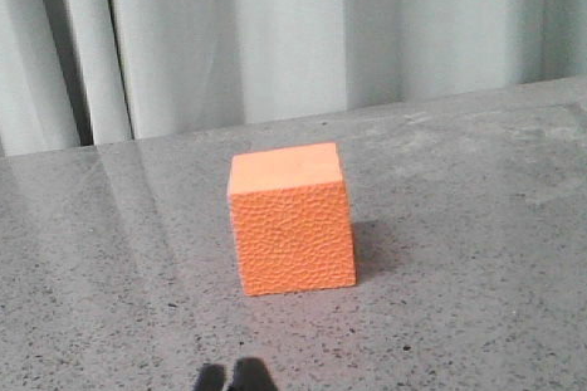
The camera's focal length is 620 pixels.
Query: Report the depth value at the orange block. Answer in centimetres.
Result: The camera is 30.3 centimeters from the orange block.
Query: how long the orange block is? Answer in centimetres.
Result: About 8.2 centimeters.
Query: Measure the width of the orange block from the image. Answer in centimetres.
Result: Maybe 5.7 centimeters.
